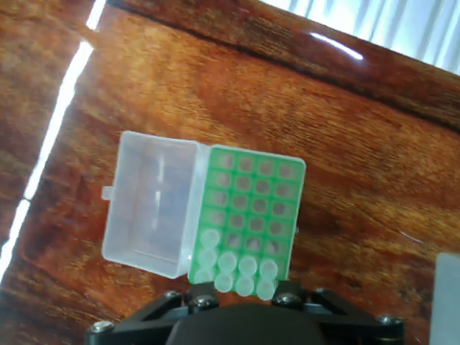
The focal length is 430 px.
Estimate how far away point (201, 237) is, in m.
0.374
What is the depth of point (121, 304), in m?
0.516
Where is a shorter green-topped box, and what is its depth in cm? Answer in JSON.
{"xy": [202, 216], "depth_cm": 37.6}
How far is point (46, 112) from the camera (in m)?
0.523
